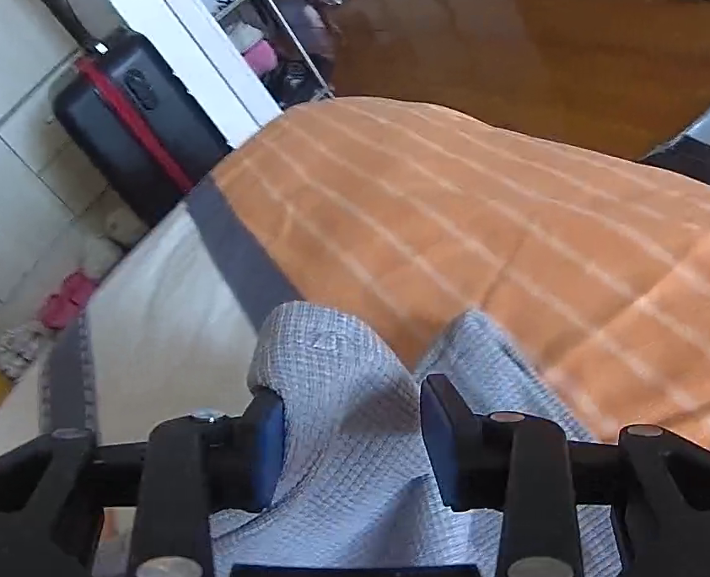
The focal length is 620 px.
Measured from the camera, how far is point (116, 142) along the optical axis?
3.220 ft

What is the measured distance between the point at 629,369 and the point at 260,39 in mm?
1669

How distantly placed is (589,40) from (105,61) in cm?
96.7

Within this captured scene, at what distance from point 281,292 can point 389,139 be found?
139 millimetres

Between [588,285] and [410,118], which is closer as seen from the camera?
[588,285]

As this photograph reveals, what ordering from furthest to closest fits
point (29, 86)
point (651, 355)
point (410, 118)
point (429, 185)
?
point (29, 86), point (410, 118), point (429, 185), point (651, 355)

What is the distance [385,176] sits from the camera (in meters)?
0.38

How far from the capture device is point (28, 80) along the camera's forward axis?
1605 mm

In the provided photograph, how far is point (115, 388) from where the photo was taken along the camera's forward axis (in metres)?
0.39

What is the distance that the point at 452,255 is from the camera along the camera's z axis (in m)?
0.30

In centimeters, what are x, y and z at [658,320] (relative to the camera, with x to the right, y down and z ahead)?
(11.6, 1.4, 22.1)

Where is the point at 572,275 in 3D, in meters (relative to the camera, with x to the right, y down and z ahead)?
(0.093, -0.005, 0.257)

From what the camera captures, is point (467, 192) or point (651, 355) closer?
point (651, 355)

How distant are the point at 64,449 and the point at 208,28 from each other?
1.23 m

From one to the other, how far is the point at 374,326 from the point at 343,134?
21.0 centimetres

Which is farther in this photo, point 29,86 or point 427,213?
point 29,86

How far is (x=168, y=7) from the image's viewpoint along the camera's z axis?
1.10 m

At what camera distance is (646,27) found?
3.676 ft

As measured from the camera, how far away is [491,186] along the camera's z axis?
0.33 meters

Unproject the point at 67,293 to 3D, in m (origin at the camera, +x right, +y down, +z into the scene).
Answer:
(-0.805, 0.023, 1.641)

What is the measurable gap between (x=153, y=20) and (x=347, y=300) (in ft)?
3.32

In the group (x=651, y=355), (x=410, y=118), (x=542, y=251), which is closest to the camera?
(x=651, y=355)

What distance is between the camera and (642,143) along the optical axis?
36.63 inches
